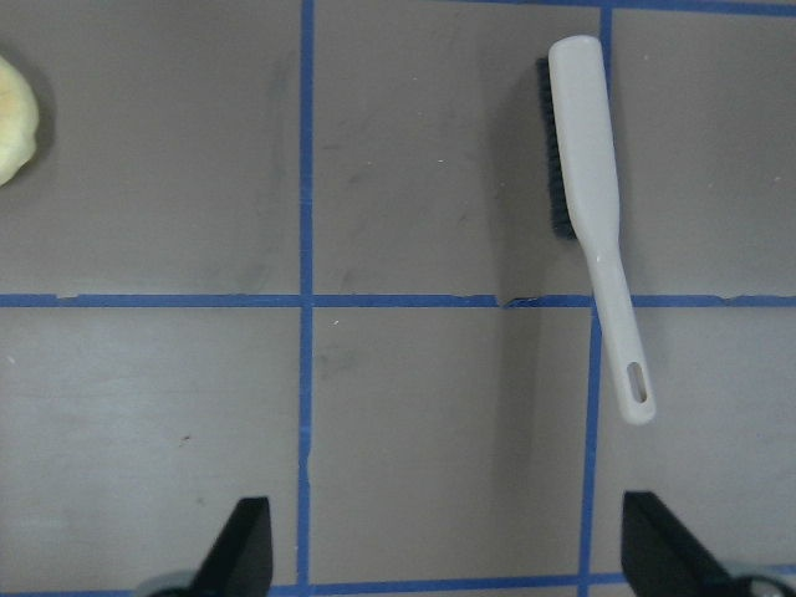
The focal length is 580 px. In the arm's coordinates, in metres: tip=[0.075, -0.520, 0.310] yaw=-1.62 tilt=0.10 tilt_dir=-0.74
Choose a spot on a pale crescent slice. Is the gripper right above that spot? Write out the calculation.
Pale crescent slice: pixel (18, 102)
Going straight down, the gripper lands at: (392, 366)
Offset right in the image ≈ -0.264 m
Offset up in the image ≈ 0.199 m
Image right, in the arm's axes = (cos(yaw), sin(yaw)) = (cos(-1.62), sin(-1.62)) = (-0.049, -0.999)
Image up, in the arm's axes = (-sin(yaw), cos(yaw)) = (0.999, -0.049)
Move = offset right × image right + offset up × image up = -0.264 × (-0.049, -0.999) + 0.199 × (0.999, -0.049) = (0.212, 0.254) m
Target = tip + move = (0.075, -0.520) + (0.212, 0.254) = (0.287, -0.266) m
Distance to move = √(0.212² + 0.254²) = 0.331 m
Lined up (within 0.02 m)? 0.331 ≥ 0.02, so no
